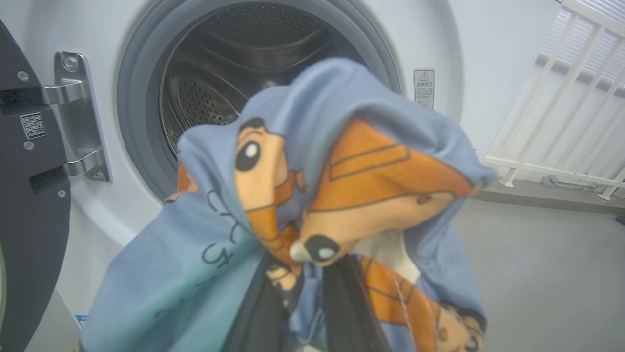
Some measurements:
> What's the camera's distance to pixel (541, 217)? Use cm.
118.9 cm
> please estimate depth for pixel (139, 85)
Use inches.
8.7 in
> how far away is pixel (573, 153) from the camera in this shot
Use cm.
132.4 cm
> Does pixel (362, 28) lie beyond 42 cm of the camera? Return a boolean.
False
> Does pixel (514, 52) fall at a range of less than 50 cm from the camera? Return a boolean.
True
